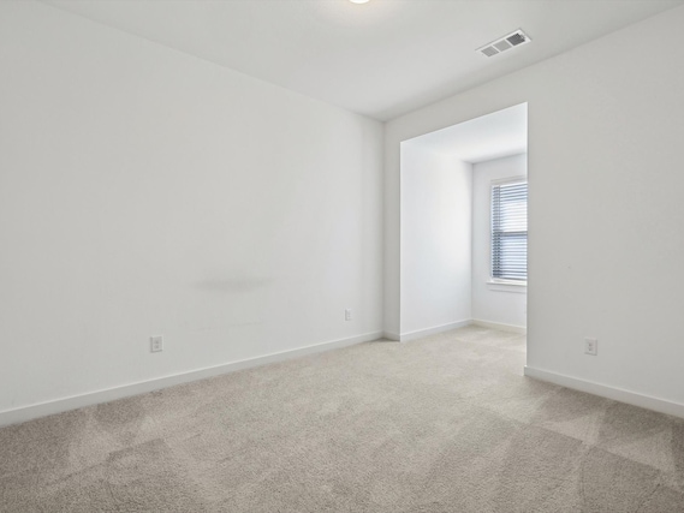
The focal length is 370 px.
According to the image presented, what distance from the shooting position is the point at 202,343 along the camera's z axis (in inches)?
119

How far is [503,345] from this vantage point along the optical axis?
4.25 metres

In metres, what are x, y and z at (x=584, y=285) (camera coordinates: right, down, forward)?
(1.88, 0.22, 2.91)

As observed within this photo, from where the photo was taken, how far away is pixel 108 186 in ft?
8.35

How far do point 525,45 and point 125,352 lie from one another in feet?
12.5

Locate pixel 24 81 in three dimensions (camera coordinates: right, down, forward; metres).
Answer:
(-2.01, -1.11, 2.24)

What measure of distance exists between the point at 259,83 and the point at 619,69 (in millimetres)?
2850

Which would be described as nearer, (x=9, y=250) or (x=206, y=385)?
(x=9, y=250)

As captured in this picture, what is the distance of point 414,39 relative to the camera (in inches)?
109

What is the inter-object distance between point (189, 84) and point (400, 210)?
2.56 m

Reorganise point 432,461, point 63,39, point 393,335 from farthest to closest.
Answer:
point 393,335 → point 63,39 → point 432,461

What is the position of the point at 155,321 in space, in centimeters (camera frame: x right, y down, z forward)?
(-144, 50, 277)

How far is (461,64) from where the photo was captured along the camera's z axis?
3140 mm

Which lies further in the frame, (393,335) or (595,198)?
(393,335)

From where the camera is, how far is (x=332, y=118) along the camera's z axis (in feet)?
13.0

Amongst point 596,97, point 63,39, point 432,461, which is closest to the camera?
point 432,461

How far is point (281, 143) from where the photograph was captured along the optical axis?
353 centimetres

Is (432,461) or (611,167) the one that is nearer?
(432,461)

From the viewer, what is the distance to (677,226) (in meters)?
2.49

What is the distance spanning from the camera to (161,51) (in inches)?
110

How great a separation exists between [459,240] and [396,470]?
12.9 ft

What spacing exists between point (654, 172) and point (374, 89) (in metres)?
2.35

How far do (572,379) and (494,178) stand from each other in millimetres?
3059
